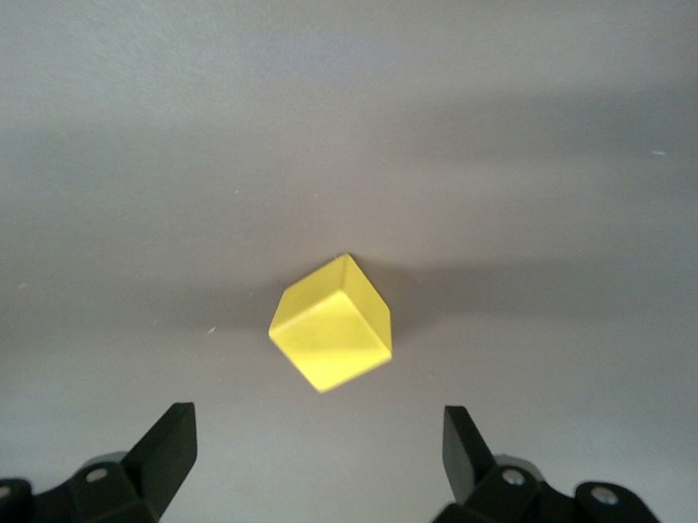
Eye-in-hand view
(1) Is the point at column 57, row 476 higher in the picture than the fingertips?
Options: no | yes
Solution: no
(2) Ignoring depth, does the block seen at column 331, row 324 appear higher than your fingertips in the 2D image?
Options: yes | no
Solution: yes
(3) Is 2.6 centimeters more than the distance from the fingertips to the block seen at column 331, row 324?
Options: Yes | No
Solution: No
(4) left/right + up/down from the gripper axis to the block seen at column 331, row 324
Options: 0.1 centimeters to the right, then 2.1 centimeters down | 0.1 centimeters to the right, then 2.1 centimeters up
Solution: 0.1 centimeters to the right, then 2.1 centimeters up
